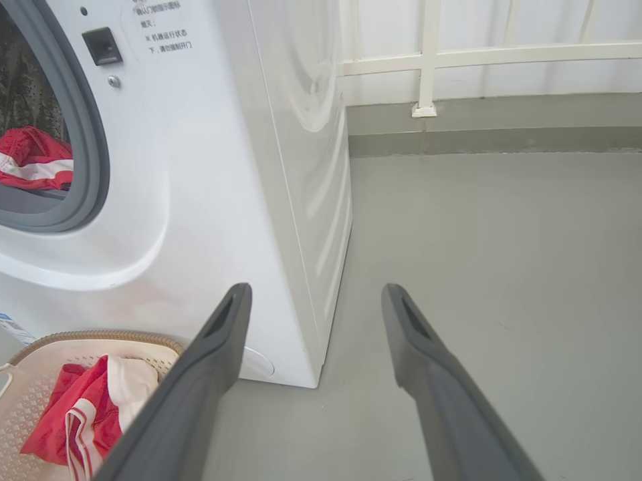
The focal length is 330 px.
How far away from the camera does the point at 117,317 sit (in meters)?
0.422

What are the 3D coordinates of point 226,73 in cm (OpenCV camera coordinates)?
(-5.5, -9.7, 18.9)

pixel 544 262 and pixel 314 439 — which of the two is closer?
pixel 314 439

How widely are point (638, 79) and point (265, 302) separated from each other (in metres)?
1.237

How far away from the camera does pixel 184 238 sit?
0.948ft

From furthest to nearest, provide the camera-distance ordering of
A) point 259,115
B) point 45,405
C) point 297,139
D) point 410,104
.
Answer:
point 410,104 → point 45,405 → point 297,139 → point 259,115

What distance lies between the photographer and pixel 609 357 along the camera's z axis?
1.483 feet

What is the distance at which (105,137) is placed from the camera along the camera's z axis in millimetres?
257

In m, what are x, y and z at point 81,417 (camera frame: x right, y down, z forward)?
(-0.287, 0.214, 0.373)

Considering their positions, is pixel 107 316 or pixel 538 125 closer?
pixel 107 316

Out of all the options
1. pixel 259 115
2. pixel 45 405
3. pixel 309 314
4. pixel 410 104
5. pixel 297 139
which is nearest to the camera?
pixel 259 115

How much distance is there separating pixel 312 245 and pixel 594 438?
0.396m

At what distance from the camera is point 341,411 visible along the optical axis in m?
0.441

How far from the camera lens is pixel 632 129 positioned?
81.0 cm

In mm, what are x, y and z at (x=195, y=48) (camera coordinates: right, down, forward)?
(-70, -108, 180)

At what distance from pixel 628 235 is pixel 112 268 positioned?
854mm

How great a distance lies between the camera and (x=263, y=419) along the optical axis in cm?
44.5

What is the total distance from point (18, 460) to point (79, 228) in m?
0.343

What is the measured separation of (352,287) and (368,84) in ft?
2.329

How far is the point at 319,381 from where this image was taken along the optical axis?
477 mm

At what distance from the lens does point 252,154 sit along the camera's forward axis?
223mm

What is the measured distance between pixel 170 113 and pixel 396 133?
80.4cm

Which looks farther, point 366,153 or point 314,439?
point 366,153
